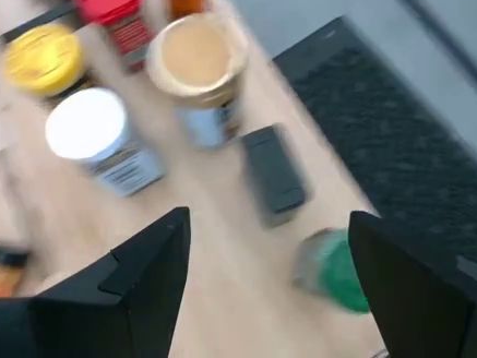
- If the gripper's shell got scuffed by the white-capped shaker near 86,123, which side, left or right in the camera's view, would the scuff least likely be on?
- right
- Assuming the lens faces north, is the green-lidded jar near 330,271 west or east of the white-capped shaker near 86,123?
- east
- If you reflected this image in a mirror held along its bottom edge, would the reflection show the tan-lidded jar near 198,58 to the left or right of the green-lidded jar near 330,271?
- left
